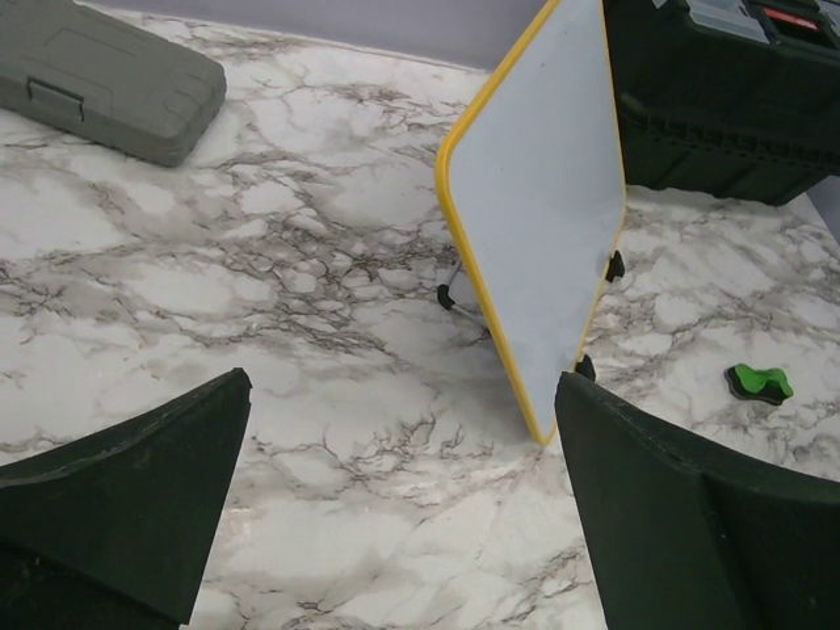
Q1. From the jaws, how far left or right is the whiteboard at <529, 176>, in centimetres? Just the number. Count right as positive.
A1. 8.2

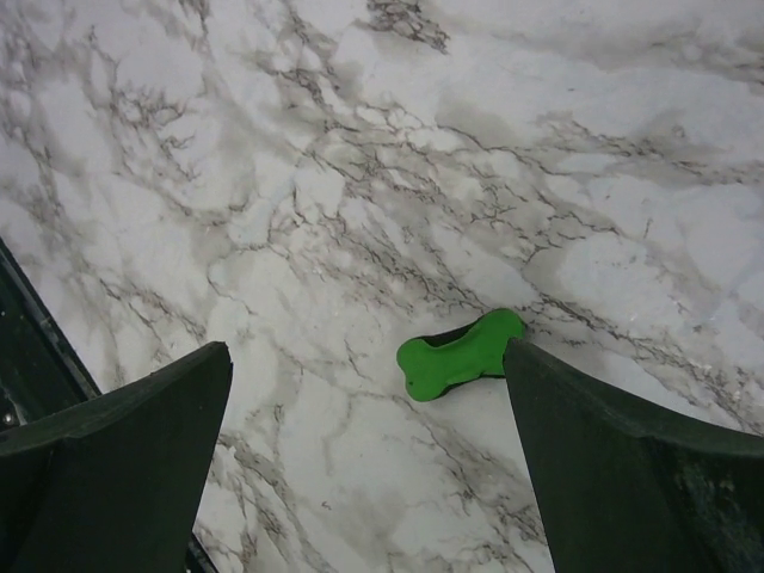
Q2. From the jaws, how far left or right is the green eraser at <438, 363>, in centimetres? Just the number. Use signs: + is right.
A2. 3.6

